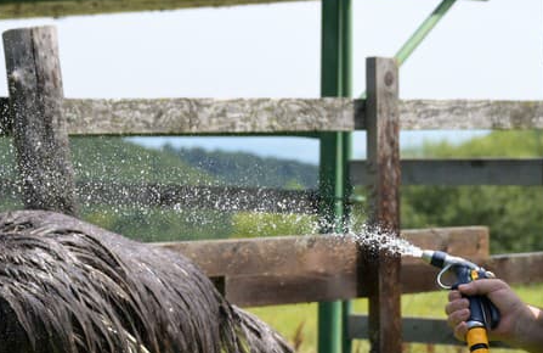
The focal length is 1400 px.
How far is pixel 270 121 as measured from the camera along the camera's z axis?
4544mm

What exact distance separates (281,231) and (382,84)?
2.18 ft

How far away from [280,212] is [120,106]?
3.40ft

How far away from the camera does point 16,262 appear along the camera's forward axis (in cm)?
331

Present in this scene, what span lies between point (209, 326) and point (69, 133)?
742 millimetres

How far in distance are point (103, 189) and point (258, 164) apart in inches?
29.2

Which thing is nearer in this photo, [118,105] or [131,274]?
[131,274]

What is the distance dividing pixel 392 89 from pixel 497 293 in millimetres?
1861

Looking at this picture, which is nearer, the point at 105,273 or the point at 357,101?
the point at 105,273

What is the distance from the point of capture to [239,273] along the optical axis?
14.6 feet

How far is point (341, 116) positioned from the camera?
4885 millimetres

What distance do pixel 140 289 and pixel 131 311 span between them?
0.06 meters

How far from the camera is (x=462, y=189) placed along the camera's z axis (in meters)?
21.1

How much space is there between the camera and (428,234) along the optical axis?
17.3 feet

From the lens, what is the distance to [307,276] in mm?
4735

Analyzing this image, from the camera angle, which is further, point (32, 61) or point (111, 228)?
point (111, 228)

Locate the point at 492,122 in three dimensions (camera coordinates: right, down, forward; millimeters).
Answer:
(870, -213, 5541)

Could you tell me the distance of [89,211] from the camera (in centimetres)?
455

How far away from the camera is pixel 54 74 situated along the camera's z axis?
395 cm

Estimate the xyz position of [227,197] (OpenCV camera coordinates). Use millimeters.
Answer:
(-156, 76, 4993)

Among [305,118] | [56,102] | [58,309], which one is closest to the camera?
[58,309]

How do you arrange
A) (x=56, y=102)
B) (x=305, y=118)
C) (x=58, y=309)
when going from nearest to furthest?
(x=58, y=309) → (x=56, y=102) → (x=305, y=118)

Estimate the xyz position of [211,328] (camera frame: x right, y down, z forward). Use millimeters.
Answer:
(-157, 399, 3683)
